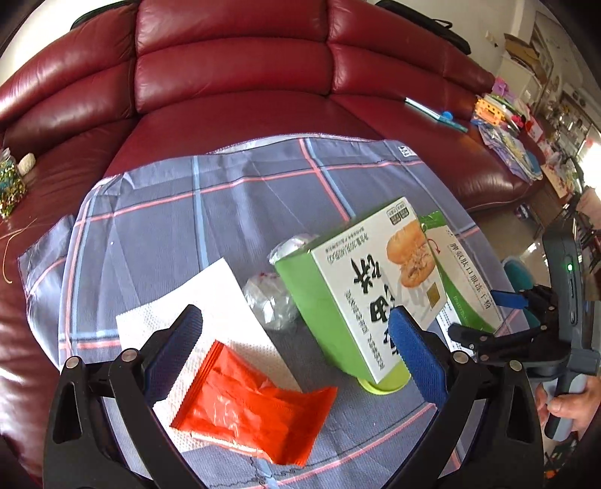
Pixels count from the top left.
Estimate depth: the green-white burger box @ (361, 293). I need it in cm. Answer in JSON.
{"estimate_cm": 12.5}
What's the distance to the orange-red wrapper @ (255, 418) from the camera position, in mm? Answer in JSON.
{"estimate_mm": 114}
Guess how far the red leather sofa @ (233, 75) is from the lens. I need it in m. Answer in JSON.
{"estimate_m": 0.585}
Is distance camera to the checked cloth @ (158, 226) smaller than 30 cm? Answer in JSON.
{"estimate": true}
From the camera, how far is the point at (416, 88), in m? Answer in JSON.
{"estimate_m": 0.791}
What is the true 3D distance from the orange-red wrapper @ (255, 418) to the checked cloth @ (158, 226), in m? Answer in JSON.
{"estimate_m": 0.218}
